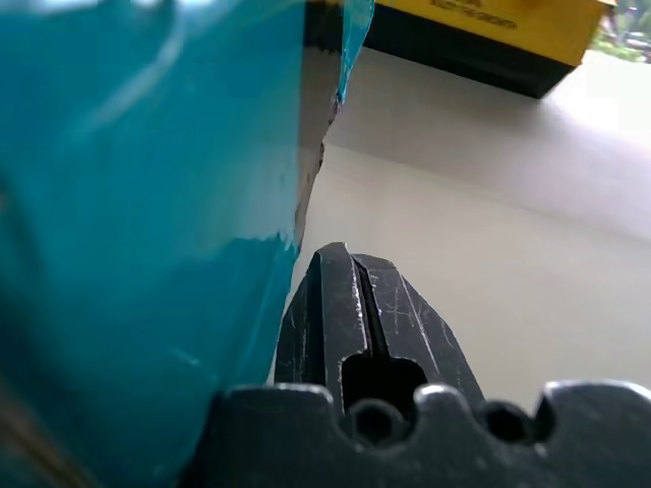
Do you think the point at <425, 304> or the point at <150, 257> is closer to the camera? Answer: the point at <150, 257>
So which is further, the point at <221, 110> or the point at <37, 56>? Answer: the point at <221, 110>
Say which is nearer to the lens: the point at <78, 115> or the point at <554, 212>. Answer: the point at <78, 115>
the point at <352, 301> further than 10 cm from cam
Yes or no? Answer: no
